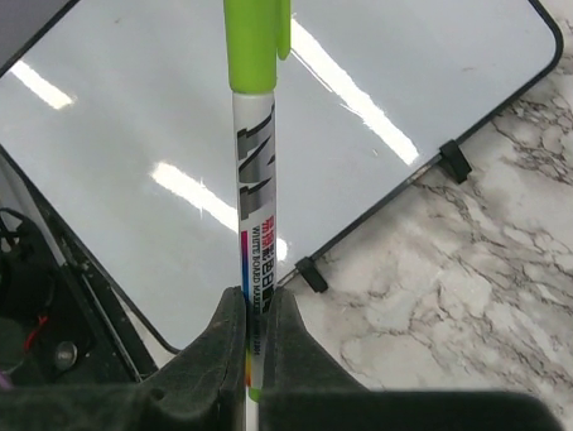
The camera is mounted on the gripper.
Could you estimate how far the surface at column 549, row 182 is from the camera? Use cm. No need to be exact. Answer: 39
Could you estimate how far the surface at column 72, row 15 is from the camera? Use cm. No need to be exact. Answer: 42
Could you estimate how far the surface at column 71, row 271 is from the camera? Use cm. No need to be exact. Answer: 56
Could you estimate how far the surface at column 352, row 234 is from the camera? Use cm. No need to be exact. Answer: 44
